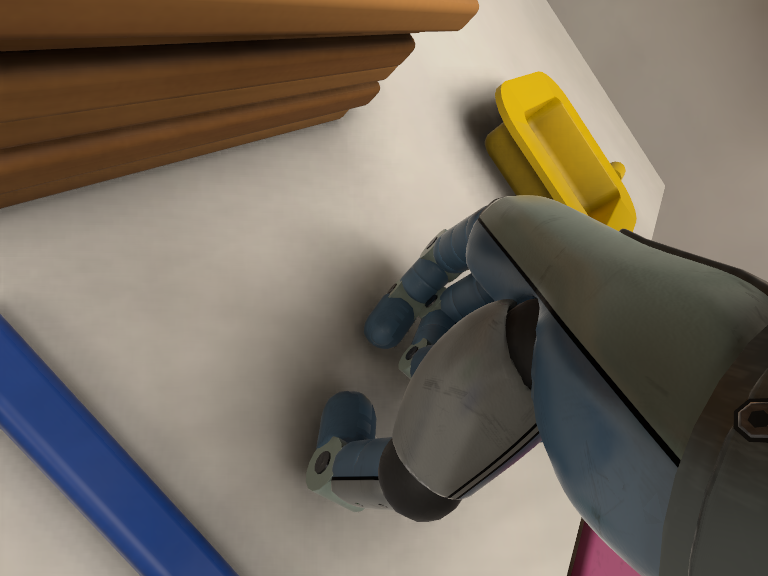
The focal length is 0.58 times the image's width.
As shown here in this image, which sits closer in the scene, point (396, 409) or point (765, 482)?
point (765, 482)

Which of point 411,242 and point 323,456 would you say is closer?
point 323,456

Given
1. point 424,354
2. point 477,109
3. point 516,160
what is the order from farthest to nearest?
1. point 477,109
2. point 516,160
3. point 424,354

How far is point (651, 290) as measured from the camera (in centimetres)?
6.1

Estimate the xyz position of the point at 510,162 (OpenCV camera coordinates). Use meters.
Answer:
(0.075, -0.075, 0.272)

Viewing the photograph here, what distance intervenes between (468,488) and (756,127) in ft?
2.597

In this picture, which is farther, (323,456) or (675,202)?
(675,202)

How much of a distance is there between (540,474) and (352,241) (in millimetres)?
124

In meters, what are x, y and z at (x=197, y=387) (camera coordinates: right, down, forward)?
(-0.047, 0.025, 0.115)

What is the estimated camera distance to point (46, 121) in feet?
0.277

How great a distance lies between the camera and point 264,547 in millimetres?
110

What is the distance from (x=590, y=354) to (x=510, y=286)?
0.029m

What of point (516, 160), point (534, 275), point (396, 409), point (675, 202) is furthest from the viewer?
point (675, 202)

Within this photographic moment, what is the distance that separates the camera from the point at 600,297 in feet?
0.213

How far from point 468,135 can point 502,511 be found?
0.668 ft

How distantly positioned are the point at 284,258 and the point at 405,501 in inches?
3.41

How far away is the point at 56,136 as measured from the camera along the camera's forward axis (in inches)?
3.54

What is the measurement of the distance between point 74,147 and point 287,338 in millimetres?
71

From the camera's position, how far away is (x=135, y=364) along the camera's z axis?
0.354ft

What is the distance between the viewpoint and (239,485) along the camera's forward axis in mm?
112

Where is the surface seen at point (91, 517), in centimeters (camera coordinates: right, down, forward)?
(-5.6, 4.4, 8.7)

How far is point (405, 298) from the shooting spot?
0.513 ft

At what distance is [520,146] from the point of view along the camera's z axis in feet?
0.811
